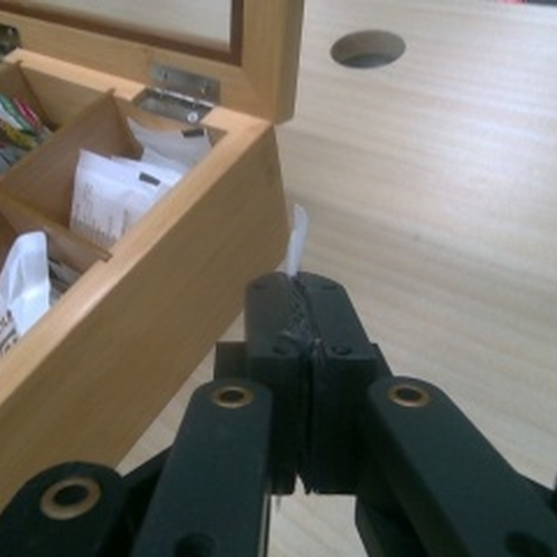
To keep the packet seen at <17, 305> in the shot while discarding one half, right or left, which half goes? Right
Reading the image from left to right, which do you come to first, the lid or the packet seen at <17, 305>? The packet
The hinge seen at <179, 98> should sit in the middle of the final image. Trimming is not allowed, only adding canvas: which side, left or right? Left
